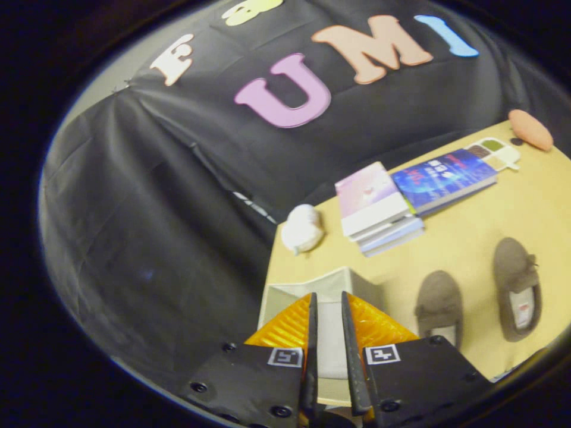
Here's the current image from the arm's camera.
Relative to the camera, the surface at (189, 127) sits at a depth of 75.6 cm.
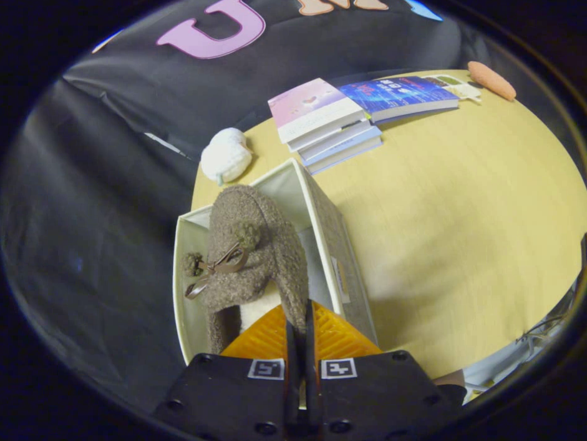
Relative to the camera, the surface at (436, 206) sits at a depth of 27.4 cm.
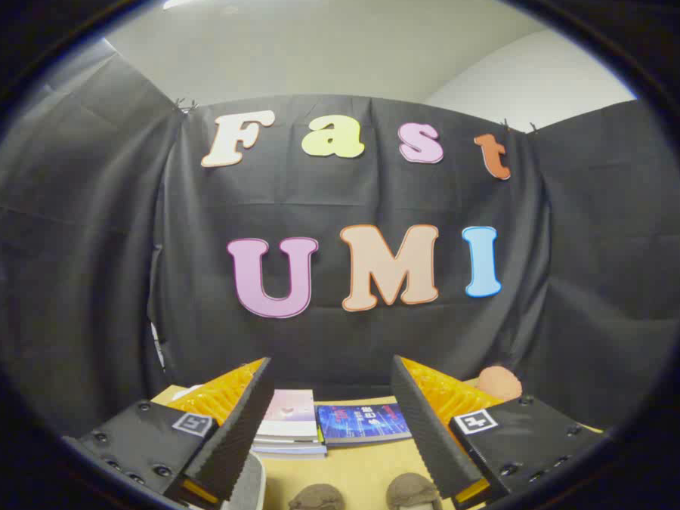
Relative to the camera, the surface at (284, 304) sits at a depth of 84.6 cm.
